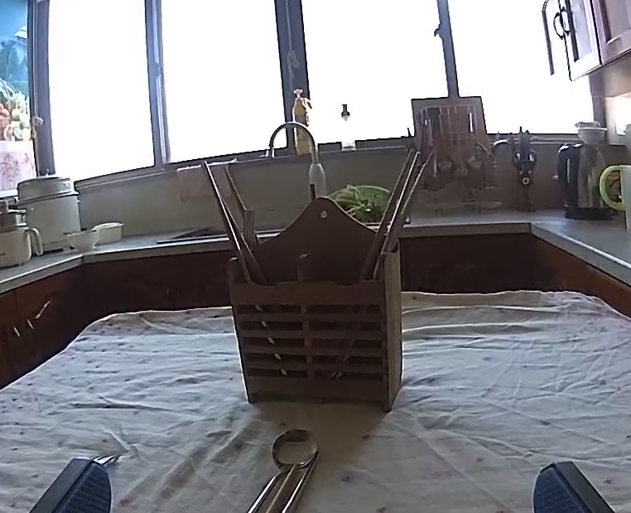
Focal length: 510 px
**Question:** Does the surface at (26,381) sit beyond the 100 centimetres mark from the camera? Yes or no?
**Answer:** No

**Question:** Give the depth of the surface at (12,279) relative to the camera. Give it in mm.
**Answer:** 1252 millimetres

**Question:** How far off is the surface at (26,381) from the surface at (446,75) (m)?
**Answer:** 1.945 metres

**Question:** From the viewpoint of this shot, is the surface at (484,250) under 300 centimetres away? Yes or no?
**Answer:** Yes

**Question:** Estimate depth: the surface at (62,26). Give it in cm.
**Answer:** 226.1 centimetres

